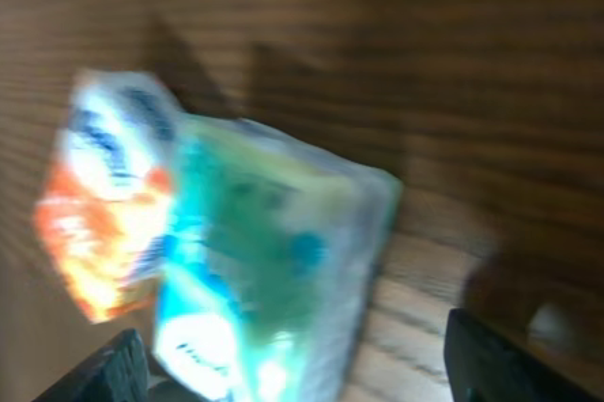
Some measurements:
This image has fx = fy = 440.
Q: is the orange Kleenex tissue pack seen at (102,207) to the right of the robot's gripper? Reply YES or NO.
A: NO
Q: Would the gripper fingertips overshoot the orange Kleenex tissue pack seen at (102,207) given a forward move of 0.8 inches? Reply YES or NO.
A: NO
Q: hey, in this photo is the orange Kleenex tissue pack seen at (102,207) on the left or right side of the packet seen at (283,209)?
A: left
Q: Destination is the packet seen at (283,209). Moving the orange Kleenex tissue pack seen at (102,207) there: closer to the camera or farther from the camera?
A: closer
